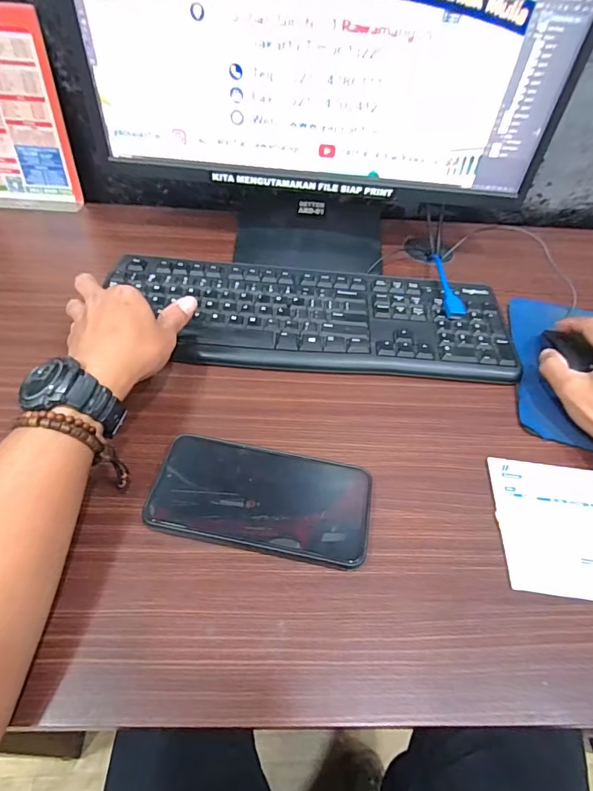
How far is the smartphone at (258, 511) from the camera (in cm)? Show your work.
Opposite edges: (155, 479), (369, 521)
True span across the line of sight ≈ 16.7 cm
Span in the image = √((369 − 155)² + (521 − 479)²) = 218 px
Focal length ≈ 430 px
Depth = focal length × true span / span in the image = 430 × 16.7 / 218 = 32.9 cm
